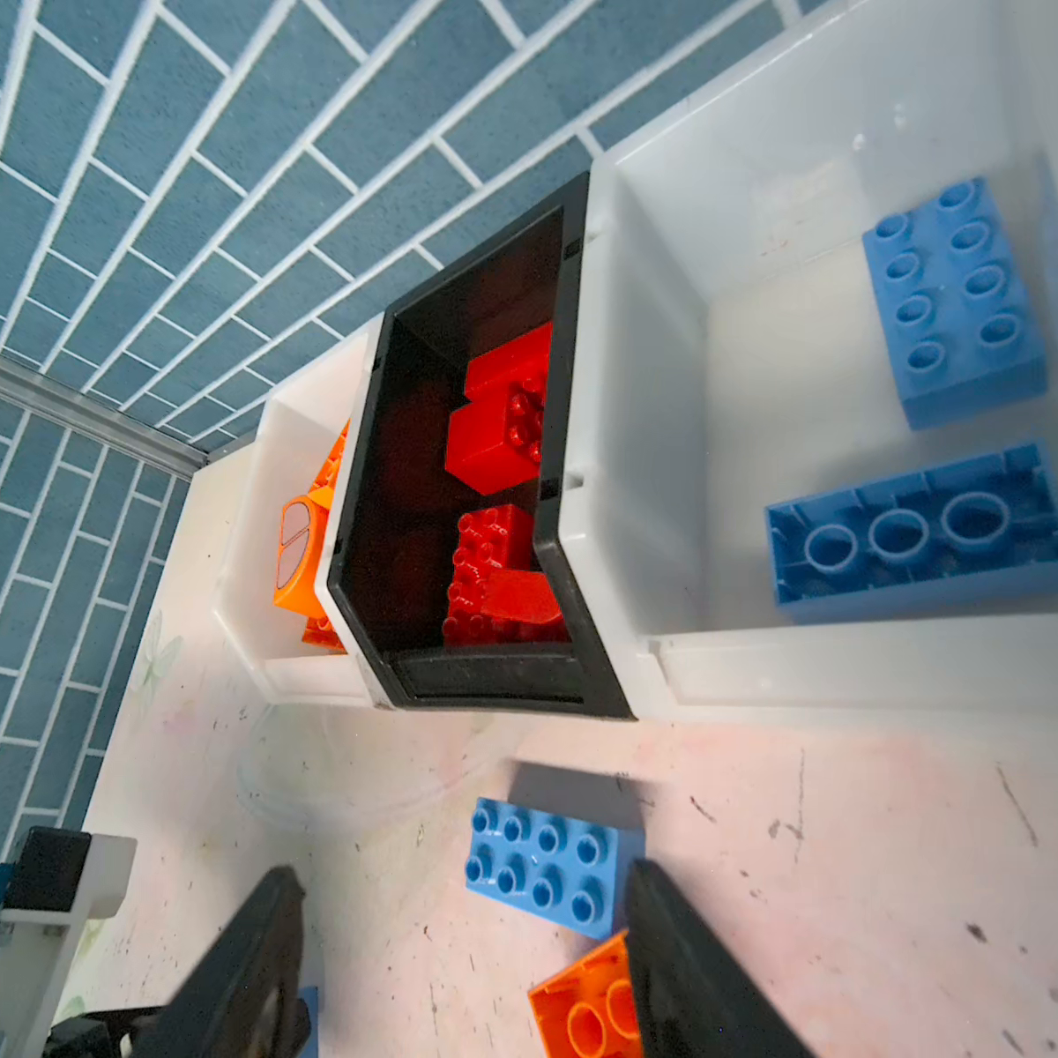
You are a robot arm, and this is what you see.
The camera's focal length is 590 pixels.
true length of the blue lego at (964,339) (cm)	6.6
the red lego at (494,450) / the white bin at (734,394) distance (cm)	10.4
the white bin at (734,394)-the red lego at (494,450) closer to camera	white bin
Distance (the blue lego at (964,339), the blue brick at (306,63)) (cm)	29.7
